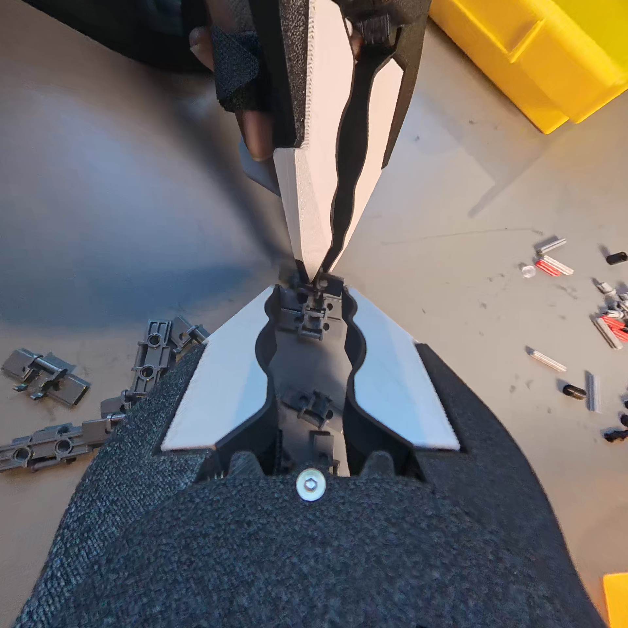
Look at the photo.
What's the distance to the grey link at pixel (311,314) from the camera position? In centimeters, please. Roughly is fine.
Approx. 15 centimeters.
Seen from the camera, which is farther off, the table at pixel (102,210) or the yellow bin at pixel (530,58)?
The yellow bin.
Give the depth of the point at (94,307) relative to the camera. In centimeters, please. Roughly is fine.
Approx. 14 centimeters.
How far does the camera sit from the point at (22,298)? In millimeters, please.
Approx. 136 millimeters.
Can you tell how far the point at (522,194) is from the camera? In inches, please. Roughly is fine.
Approx. 8 inches.
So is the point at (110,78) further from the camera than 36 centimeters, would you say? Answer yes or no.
No.
